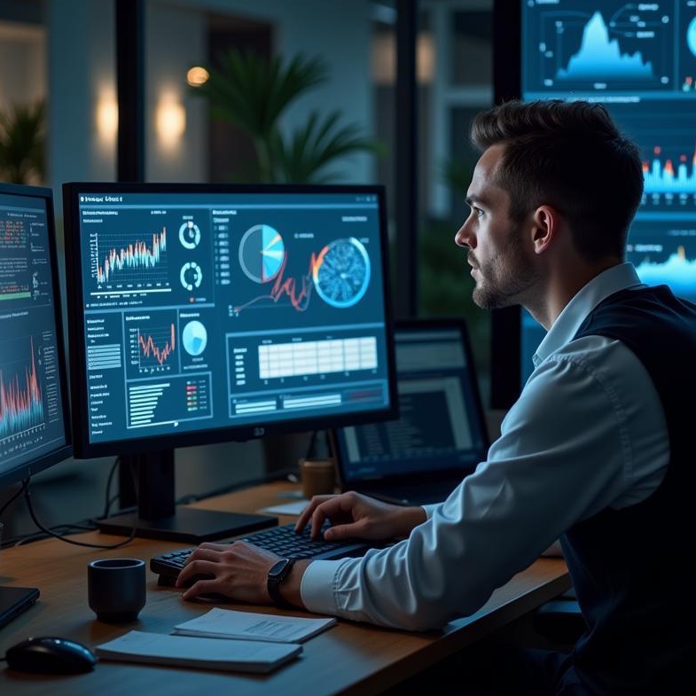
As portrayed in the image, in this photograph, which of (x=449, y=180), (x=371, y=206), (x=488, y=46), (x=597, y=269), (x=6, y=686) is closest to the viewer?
(x=6, y=686)

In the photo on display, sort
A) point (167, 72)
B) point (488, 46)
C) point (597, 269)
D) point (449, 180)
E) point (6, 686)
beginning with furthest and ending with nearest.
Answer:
point (488, 46)
point (167, 72)
point (449, 180)
point (597, 269)
point (6, 686)

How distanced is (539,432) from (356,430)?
1.06 metres

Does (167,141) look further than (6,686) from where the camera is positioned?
Yes

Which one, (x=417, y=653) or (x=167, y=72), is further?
(x=167, y=72)

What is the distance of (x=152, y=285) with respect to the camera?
217 centimetres

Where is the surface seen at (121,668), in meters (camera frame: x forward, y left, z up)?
(1.53, 0.27, -0.38)

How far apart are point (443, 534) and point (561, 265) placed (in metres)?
0.48

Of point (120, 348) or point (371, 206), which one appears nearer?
point (120, 348)

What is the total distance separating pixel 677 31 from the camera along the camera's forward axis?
111 inches

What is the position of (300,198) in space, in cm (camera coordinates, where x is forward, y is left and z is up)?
(240, 9, 28)

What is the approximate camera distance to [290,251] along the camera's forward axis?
2390 millimetres

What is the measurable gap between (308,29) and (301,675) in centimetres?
1109

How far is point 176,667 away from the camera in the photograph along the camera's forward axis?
60.4 inches

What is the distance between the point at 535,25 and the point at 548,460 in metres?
1.57

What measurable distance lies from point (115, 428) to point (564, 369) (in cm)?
84

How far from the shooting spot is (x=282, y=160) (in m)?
5.40

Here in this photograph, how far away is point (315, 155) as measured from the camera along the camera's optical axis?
5435 mm

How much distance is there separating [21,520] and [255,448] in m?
2.78

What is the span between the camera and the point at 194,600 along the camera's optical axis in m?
1.84

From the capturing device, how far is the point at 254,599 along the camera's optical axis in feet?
5.95

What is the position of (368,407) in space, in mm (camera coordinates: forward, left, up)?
(2532, -40, -116)

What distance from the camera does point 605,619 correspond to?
1656 mm
